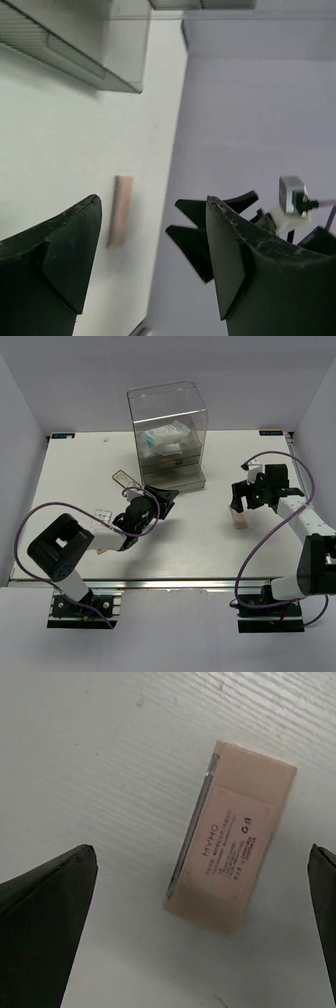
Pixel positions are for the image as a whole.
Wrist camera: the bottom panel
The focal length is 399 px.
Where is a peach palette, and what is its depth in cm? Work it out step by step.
Location: (230, 833)
Edge pixels: (200, 923), (258, 753)
Size in the image = √((258 − 200)² + (923 − 753)²) = 180 px
Physical size ≈ 10.4 cm
Distance from the camera = focal length × physical size ÷ size in the image = 399 × 10.4 ÷ 180 = 23.1 cm
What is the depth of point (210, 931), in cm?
24.3
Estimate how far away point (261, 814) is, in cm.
22.1
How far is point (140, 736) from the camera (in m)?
0.231
